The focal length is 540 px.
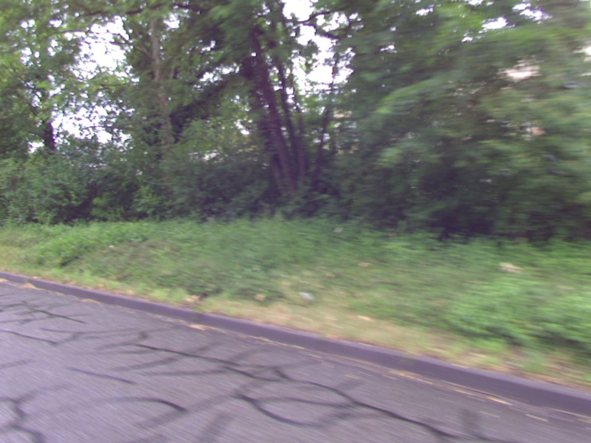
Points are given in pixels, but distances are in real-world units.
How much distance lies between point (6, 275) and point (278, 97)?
676 centimetres

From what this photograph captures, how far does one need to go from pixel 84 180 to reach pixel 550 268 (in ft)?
44.9

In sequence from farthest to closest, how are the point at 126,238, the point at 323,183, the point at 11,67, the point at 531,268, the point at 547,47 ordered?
the point at 11,67, the point at 323,183, the point at 126,238, the point at 547,47, the point at 531,268

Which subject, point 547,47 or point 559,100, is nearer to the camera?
point 559,100

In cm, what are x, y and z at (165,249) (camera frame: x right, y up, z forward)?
(-238, -49, 982)

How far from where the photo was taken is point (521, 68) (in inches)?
287

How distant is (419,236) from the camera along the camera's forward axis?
908cm

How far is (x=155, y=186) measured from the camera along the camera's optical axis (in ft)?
56.5

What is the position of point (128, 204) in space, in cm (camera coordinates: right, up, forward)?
(-525, 52, 1668)

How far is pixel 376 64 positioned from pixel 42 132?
13.9 metres

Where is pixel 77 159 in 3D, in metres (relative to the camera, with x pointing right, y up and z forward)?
(-7.39, 2.03, 17.82)

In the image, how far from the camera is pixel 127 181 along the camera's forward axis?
16.1m

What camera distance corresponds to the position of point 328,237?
9.55 meters

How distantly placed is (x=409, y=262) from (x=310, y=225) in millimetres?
3129

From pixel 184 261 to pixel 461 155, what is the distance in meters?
4.72

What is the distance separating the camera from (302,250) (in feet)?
27.0

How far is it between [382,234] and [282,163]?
4.27 meters

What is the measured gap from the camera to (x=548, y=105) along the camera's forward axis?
6.23 m

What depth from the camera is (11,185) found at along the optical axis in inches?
683

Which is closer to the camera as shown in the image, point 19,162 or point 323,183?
point 323,183

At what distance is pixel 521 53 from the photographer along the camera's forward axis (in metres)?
7.05

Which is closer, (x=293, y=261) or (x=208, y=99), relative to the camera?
(x=293, y=261)

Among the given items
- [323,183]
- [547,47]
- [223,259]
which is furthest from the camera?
[323,183]
